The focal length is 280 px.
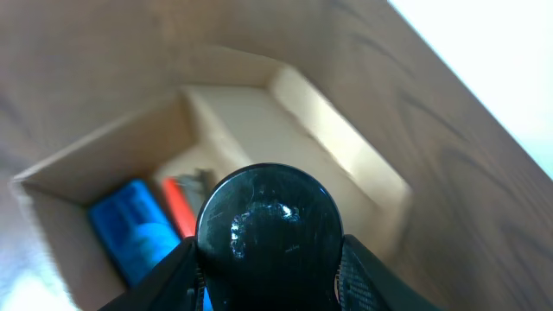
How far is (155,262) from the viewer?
246 millimetres

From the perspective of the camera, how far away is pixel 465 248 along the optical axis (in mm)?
308

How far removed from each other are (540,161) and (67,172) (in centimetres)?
53.0

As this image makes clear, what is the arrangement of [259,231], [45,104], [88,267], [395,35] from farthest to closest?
[395,35] > [45,104] > [88,267] > [259,231]

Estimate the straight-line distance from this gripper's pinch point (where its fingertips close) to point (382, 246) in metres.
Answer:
0.24

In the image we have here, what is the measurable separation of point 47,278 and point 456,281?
40.5 cm

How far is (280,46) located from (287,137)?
174 mm

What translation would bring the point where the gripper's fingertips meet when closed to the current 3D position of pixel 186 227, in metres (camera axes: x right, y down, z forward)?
(-0.083, 0.035, 0.171)

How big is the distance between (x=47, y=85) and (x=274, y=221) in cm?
38.4

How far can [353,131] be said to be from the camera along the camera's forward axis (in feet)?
1.02

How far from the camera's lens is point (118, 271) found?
24.6 centimetres

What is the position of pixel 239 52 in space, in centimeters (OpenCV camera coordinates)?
(-4.7, -13.9, 38.2)

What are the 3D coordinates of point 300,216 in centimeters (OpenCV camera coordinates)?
(0.8, 1.9, 8.5)

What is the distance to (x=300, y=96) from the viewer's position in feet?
1.09

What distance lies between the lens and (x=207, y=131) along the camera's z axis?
0.828 ft

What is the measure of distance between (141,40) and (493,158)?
0.49 metres

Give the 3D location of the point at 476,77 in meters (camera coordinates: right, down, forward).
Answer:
(0.285, -0.108, 0.391)

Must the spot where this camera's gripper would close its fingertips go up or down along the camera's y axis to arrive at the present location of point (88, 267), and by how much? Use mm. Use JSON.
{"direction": "down", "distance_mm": 51}

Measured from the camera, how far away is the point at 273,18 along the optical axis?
0.41 m

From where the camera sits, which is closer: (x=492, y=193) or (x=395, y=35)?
(x=492, y=193)

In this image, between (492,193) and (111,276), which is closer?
(111,276)

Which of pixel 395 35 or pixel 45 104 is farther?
pixel 395 35

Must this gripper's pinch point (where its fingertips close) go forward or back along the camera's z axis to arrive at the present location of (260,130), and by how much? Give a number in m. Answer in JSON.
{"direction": "forward", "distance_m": 0.162}

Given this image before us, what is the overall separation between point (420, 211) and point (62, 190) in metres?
0.36

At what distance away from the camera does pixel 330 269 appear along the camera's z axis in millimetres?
79

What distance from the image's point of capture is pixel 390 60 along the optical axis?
0.41 meters

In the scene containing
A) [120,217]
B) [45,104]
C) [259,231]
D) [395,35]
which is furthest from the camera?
[395,35]
